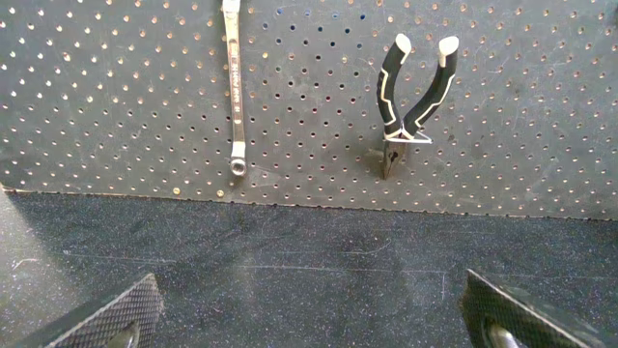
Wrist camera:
Tell me the sideways offset of the dark perforated pegboard at column 117, row 130 relative to the end effector.
left by 8.7 inches
Do you know how far the fingertips are from the pliers?
9.7 inches
the move, not forward, that aims the claw at the shiny metal wrench?
left by 3.2 inches, up by 0.3 inches
Depth of the shiny metal wrench from the viewer?
12.5 inches
